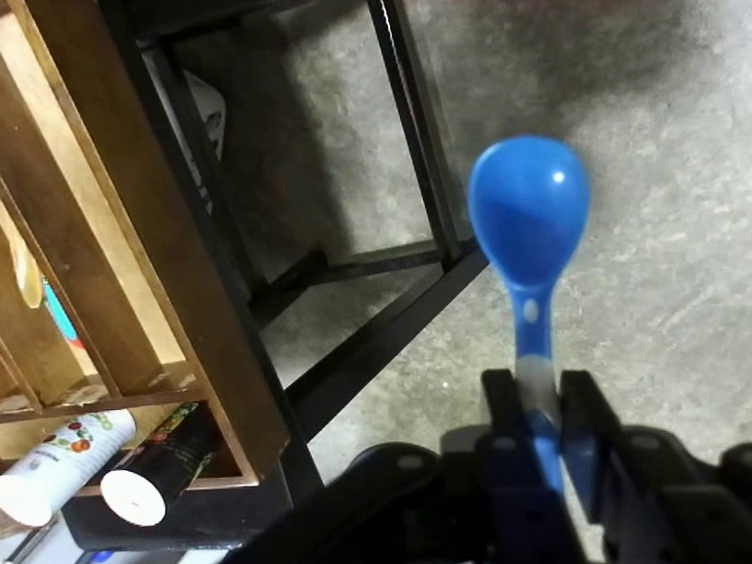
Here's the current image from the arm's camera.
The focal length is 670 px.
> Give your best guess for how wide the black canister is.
0.038 m
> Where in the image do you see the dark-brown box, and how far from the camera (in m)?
(x=147, y=209), 0.383 m
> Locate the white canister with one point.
(x=66, y=464)
